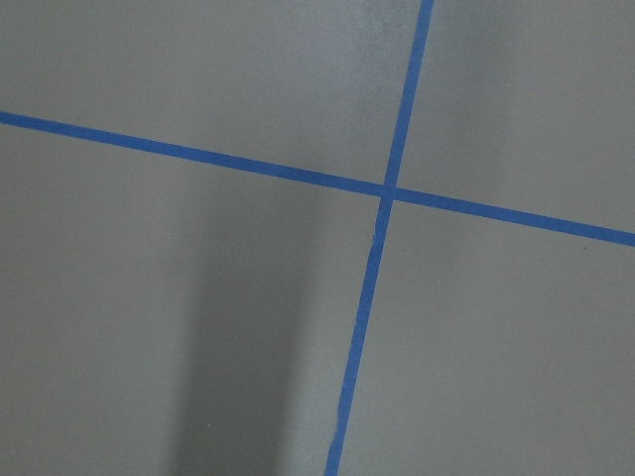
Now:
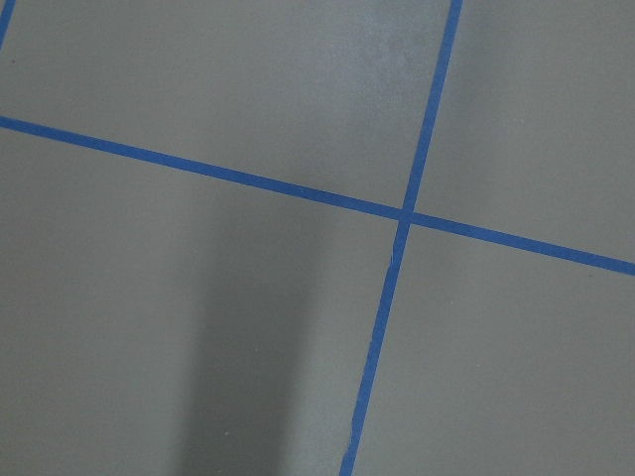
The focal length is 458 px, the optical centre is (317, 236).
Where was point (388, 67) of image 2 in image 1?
[364, 34]
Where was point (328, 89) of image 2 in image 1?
[302, 60]
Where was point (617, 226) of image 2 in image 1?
[613, 194]
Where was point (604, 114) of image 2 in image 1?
[597, 75]
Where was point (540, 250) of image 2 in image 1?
[531, 223]
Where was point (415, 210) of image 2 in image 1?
[397, 186]
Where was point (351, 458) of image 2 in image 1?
[339, 446]
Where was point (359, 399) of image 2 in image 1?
[345, 385]
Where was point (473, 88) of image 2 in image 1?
[456, 53]
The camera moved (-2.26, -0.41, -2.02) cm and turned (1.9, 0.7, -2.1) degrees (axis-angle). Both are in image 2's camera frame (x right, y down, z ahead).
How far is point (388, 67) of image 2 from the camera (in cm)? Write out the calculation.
In image 1: (364, 34)
Lens distortion: small
Corrected for the turn = (364, 34) rotated by (-1.9, -0.7, 2.1) degrees = (365, 54)
Disparity in x = 365 − 388 = -23 px
Pixels from centre = 365 − 317 = 48 px
Depth = (focal length × move right − pixels from centre × move ahead) / disparity = (458 × (-2.26) − 48 × (-2.02)) / (-23) = (-1035.08 − (-96.96)) / (-23) = -938.12 / (-23) = 40.8 cm
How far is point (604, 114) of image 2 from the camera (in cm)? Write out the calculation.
In image 1: (597, 75)
Lens distortion: small
Corrected for the turn = (597, 75) rotated by (-1.9, -0.7, 2.1) degrees = (592, 103)
Disparity in x = 592 − 604 = -12 px
Pixels from centre = 592 − 317 = 275 px
Depth = (focal length × move right − pixels from centre × move ahead) / disparity = (458 × (-2.26) − 275 × (-2.02)) / (-12) = (-1035.08 − (-555.5)) / (-12) = -479.58 / (-12) = 40.0 cm
